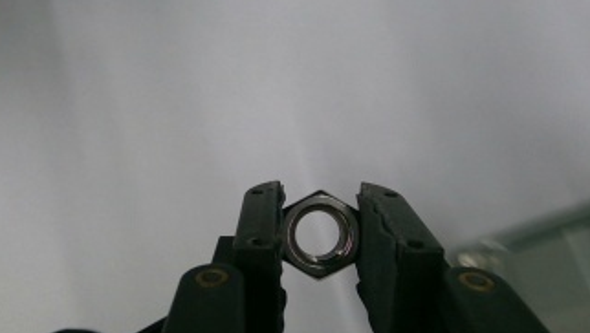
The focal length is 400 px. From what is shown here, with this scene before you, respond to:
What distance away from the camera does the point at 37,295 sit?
0.522 ft

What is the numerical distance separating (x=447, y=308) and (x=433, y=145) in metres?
0.097

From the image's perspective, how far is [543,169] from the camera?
14.9cm

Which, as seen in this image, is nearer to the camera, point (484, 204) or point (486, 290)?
point (486, 290)

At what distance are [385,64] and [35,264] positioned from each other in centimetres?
16.7

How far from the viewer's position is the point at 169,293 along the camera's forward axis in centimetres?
15.4

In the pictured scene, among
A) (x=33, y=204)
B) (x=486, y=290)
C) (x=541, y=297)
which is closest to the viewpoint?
(x=486, y=290)

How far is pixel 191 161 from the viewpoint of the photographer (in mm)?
163

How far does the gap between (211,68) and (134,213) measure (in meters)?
0.068

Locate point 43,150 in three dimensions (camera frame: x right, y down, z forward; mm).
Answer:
(-110, -7, 170)

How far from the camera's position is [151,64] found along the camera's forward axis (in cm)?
17.2

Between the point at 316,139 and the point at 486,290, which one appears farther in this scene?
the point at 316,139

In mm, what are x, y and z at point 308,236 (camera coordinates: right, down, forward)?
(5, 27, 150)

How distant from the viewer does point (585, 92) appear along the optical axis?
0.500ft

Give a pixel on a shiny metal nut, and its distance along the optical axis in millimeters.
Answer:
(317,235), 149 millimeters

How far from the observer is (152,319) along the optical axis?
0.153 metres

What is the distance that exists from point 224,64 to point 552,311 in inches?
6.08

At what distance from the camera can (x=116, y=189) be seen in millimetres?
164
